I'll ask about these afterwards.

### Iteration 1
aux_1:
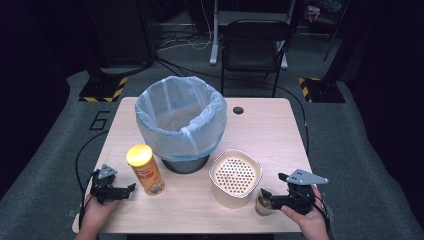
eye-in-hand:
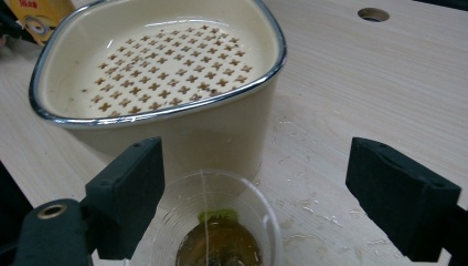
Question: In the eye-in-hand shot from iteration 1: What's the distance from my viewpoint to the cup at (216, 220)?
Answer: That's 16.8cm.

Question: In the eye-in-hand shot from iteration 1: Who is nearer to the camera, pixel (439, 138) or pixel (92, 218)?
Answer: Pixel (92, 218) is the nearer one.


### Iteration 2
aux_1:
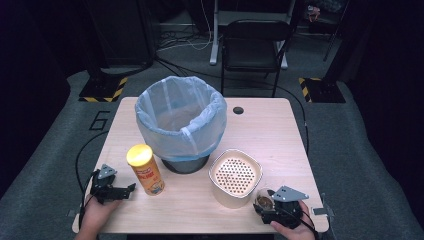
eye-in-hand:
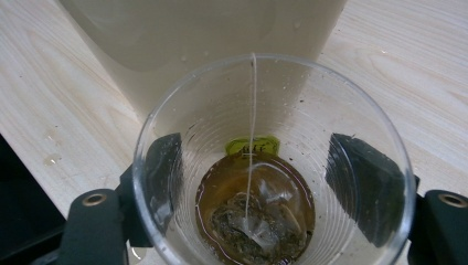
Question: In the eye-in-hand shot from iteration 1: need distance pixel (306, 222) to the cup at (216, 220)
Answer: Estimated: 8.0cm.

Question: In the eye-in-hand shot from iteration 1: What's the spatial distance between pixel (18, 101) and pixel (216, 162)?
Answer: About 32.3cm.

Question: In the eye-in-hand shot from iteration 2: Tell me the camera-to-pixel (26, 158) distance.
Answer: Around 16.5cm.

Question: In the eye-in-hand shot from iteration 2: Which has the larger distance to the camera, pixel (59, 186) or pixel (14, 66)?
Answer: Pixel (14, 66), it's more distant.

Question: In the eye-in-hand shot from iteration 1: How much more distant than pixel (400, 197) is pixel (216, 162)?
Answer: I'd say 8.4cm.

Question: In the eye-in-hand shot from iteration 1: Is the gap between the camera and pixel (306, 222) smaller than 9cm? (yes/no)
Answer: no

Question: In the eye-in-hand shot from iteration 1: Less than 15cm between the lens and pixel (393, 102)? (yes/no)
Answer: no

